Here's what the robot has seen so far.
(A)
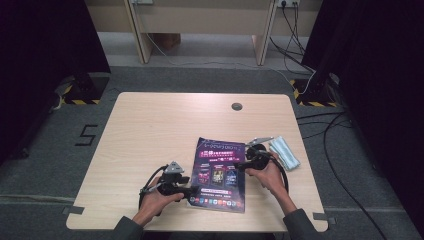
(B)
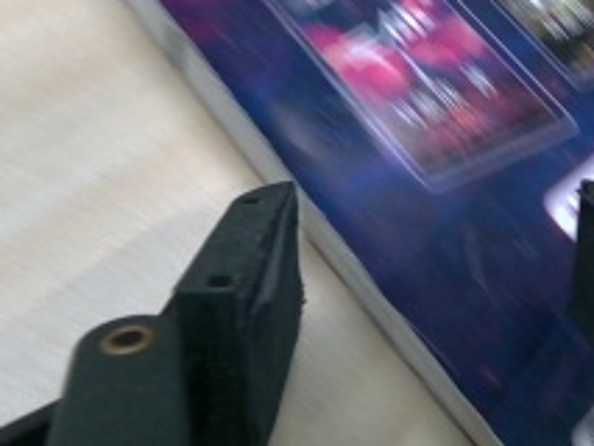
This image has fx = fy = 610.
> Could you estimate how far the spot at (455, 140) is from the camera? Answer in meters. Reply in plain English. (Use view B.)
Somewhere near 0.113 m.
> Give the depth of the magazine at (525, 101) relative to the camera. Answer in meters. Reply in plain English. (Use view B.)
The magazine at (525, 101) sits about 0.126 m away.
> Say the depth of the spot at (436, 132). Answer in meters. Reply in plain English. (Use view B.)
About 0.112 m from the camera.
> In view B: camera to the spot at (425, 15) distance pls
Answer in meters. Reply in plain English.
Depth: 0.126 m.
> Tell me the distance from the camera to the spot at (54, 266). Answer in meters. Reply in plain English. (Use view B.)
Somewhere near 0.116 m.
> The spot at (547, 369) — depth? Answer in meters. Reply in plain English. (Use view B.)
The spot at (547, 369) sits about 0.102 m away.
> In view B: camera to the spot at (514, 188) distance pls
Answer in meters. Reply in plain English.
It's 0.114 m away.
